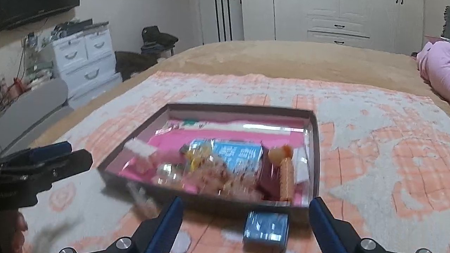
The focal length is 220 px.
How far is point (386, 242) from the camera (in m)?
0.183
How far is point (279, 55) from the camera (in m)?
1.004
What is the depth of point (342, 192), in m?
0.257
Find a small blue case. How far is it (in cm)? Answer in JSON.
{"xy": [264, 228], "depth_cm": 20.0}
